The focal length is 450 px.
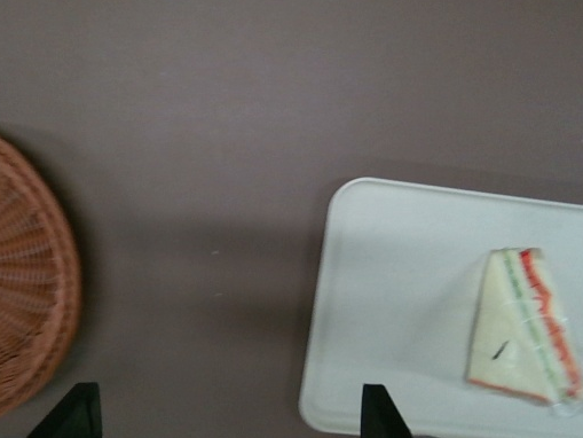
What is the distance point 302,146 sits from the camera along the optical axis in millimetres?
421

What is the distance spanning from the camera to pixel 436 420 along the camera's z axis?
0.467 metres

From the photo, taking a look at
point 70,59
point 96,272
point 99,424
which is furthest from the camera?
point 96,272

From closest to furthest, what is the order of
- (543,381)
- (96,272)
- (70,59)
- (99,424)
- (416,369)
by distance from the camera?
(99,424), (543,381), (70,59), (96,272), (416,369)

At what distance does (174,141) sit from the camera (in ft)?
1.353

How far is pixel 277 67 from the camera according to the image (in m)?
0.410

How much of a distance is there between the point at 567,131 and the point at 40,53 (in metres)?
0.490

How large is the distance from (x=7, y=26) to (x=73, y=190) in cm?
15.2

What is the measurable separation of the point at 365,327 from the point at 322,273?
73mm

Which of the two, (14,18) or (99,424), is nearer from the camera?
(99,424)

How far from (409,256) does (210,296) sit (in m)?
0.200

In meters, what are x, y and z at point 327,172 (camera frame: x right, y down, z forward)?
(0.033, -0.043, 0.426)

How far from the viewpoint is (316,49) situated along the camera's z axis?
411 millimetres

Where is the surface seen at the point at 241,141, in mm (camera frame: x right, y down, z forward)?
(-47, -71, 417)

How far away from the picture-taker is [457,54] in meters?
0.420

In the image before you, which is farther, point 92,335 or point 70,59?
point 92,335

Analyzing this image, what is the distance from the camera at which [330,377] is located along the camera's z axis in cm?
45.2

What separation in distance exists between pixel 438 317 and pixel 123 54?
39.2 centimetres

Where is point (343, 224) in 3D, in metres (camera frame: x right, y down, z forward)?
(0.049, 0.005, 0.431)

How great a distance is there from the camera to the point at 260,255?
43.3cm

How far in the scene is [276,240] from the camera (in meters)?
0.432

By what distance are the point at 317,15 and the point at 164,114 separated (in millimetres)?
163

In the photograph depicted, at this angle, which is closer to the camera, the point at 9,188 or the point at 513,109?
the point at 9,188
